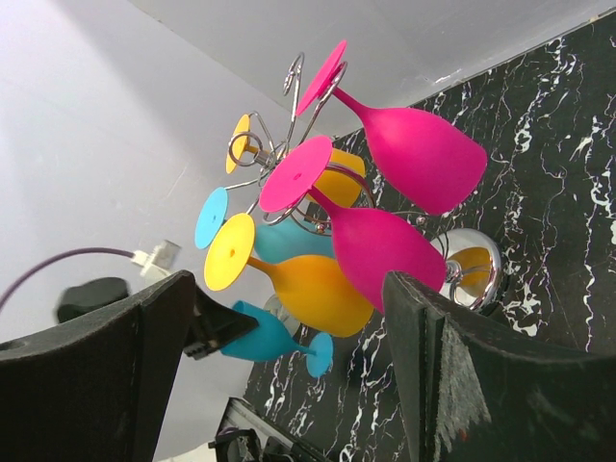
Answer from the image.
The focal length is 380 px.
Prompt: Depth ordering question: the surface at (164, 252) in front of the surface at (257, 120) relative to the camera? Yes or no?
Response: Yes.

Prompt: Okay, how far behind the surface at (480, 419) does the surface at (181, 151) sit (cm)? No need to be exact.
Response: 80cm.

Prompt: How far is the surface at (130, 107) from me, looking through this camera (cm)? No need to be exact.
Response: 81cm.

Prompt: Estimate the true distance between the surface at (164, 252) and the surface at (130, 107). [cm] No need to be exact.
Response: 49cm.

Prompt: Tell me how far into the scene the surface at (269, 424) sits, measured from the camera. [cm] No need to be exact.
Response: 74cm.

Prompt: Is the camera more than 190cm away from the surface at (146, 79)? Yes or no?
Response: No.

